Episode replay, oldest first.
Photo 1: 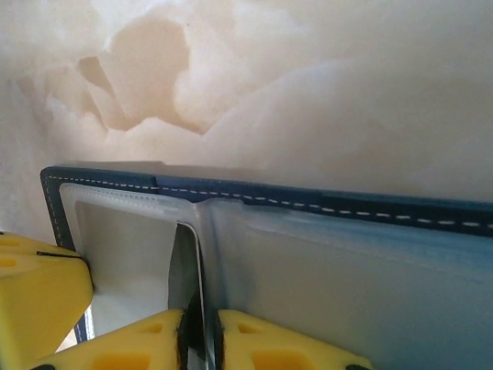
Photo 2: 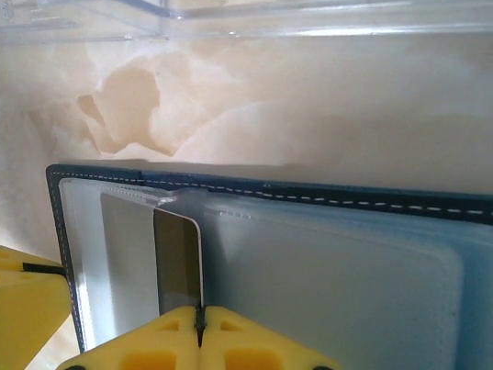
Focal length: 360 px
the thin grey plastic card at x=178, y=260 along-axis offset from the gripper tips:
2.1 centimeters
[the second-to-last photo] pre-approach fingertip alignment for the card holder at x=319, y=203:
2.3 centimeters right / 3.9 centimeters up
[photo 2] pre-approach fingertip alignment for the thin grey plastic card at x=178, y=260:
0.7 centimeters left / 0.5 centimeters up
